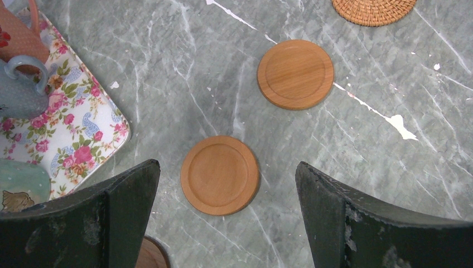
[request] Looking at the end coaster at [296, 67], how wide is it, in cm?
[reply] About 8.9 centimeters across.
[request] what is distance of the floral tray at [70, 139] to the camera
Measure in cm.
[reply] Maybe 31.8 centimeters.
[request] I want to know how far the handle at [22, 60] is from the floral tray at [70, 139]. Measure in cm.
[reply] Looks like 10.5 centimeters.
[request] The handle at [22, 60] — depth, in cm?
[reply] It's about 27.2 centimeters away.
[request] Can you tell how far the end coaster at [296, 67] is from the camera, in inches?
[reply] Roughly 11.4 inches.
